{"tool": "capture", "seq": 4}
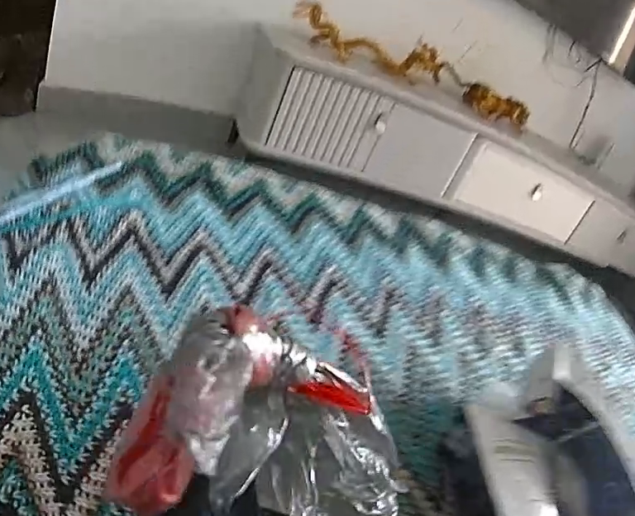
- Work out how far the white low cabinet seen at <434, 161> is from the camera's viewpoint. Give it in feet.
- Its depth is about 4.8 feet.
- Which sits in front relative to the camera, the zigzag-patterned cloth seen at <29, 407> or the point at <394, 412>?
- The closer one is the zigzag-patterned cloth seen at <29, 407>.
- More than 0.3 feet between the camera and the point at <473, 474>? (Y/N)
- Y
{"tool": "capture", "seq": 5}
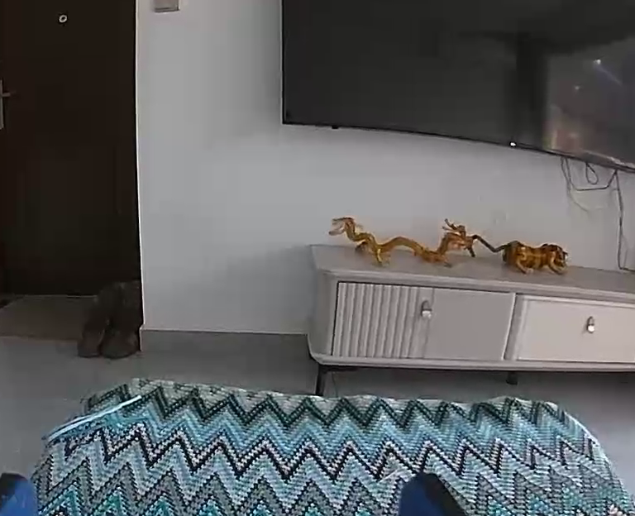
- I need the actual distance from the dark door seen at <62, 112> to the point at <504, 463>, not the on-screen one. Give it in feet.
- About 7.7 feet apart.
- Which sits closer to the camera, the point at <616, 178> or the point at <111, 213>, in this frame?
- The point at <616, 178>.
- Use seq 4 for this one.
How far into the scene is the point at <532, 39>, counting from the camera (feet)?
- 5.1 feet, roughly.
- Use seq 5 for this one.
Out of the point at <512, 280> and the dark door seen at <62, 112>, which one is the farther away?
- The dark door seen at <62, 112> is deeper.
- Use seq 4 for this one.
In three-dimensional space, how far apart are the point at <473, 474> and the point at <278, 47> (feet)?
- About 3.9 feet, straight-line.
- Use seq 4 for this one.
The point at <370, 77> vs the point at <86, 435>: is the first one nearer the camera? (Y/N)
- N
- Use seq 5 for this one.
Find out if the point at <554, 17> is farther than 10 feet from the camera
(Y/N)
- N
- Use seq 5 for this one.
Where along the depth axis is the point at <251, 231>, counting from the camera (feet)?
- The depth is 5.6 feet.
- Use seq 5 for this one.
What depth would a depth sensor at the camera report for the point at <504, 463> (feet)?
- About 1.6 feet.
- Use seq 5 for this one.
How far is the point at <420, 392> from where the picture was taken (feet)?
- Approximately 5.2 feet.
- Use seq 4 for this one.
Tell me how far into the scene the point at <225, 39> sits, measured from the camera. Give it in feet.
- 4.5 feet.
